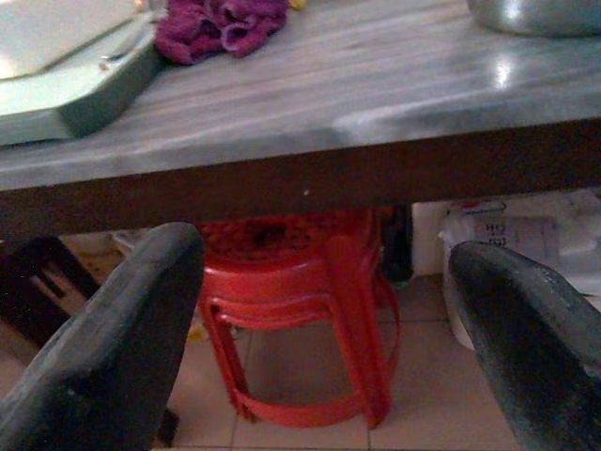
Pick the nearer of the red plastic stool @ (x=300, y=310) and the spot at pixel (x=237, y=365).
Answer:
The red plastic stool @ (x=300, y=310).
What distance is the spot at pixel (x=307, y=118) from the camera at?
Answer:
About 25.6 cm.
Quick one: depth of the spot at pixel (x=463, y=39)?
Answer:
About 29.6 cm.
Depth reading at the spot at pixel (x=562, y=27)?
Answer:
About 24.0 cm.
Need depth of the spot at pixel (x=538, y=74) from the camera.
Answer:
About 23.5 cm.
Tell me how far into the scene the spot at pixel (x=179, y=200) sits, measured from the camera.
Answer:
About 27.8 cm.
